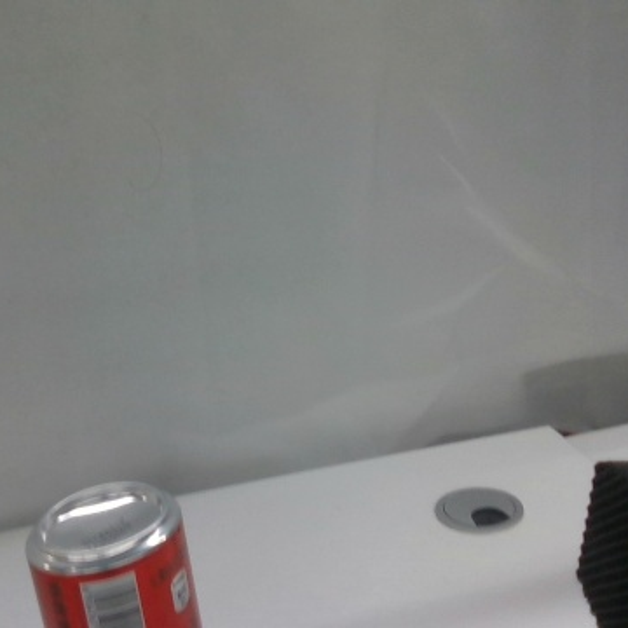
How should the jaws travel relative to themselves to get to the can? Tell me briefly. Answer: Shift 4.9 cm left, 9.4 cm down and 12.7 cm forward.
